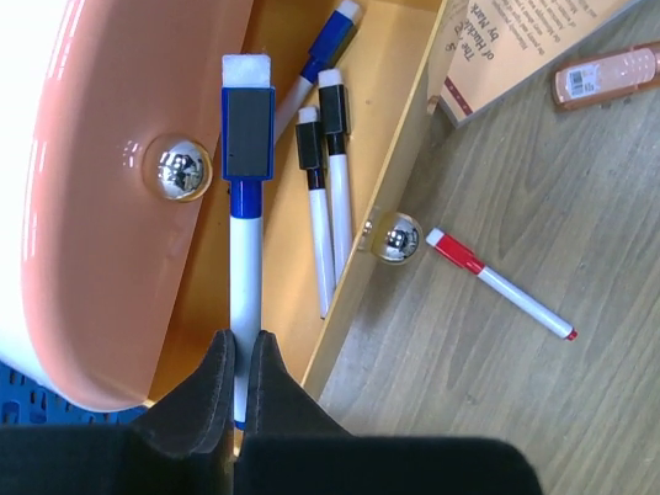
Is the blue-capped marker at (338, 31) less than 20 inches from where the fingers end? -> yes
